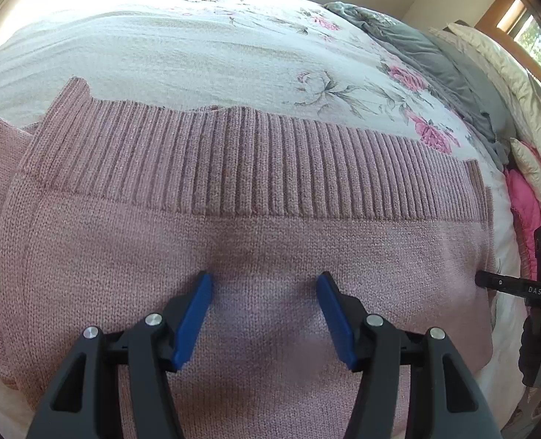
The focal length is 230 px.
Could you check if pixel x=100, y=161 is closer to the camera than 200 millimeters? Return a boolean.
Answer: True
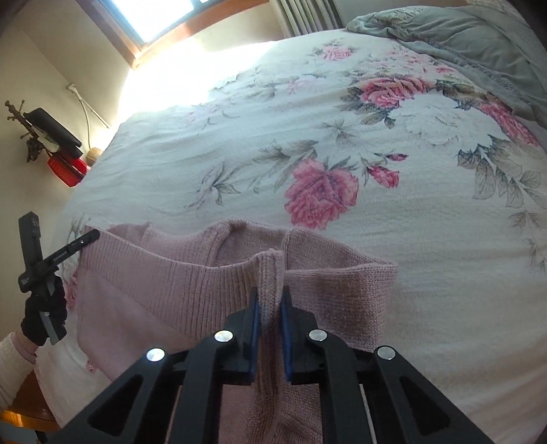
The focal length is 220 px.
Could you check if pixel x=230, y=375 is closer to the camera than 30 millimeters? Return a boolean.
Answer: False
